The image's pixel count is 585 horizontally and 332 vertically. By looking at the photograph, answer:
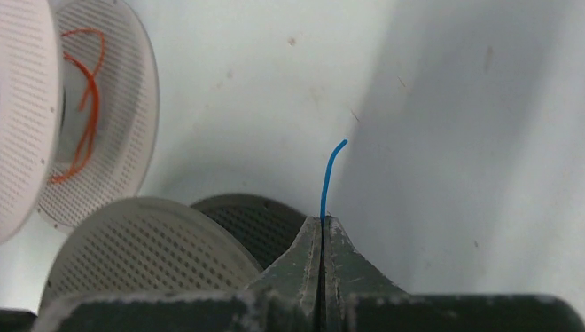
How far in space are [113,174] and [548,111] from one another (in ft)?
0.924

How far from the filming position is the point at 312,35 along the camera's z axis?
21.1cm

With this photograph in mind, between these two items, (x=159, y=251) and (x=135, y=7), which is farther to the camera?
(x=135, y=7)

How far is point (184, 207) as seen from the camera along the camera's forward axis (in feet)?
0.542

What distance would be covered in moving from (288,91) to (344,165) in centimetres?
5.5

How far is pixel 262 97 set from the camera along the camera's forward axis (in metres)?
0.227

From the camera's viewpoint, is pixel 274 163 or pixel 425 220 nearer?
pixel 425 220

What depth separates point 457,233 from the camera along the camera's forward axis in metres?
0.165

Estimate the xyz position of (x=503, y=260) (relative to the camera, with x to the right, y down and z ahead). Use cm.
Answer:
(9.0, 4.0, 15.4)

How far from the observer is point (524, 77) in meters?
0.153

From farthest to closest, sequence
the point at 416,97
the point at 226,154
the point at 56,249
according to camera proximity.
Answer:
1. the point at 56,249
2. the point at 226,154
3. the point at 416,97

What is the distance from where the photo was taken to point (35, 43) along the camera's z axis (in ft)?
0.769

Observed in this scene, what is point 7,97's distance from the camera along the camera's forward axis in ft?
0.828

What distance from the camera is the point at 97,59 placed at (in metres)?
0.310

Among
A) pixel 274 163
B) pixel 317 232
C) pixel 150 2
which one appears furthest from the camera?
pixel 150 2

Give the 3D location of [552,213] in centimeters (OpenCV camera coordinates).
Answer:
(10.6, 1.9, 14.5)

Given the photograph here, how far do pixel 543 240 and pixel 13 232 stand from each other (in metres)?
0.289

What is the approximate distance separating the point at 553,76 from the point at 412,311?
0.517 ft

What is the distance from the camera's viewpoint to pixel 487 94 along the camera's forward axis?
16.0 cm

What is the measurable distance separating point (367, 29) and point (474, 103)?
66 millimetres

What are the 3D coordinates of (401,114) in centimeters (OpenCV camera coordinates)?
(5.3, -2.5, 18.2)

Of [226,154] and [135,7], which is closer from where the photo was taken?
[226,154]

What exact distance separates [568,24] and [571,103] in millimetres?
32
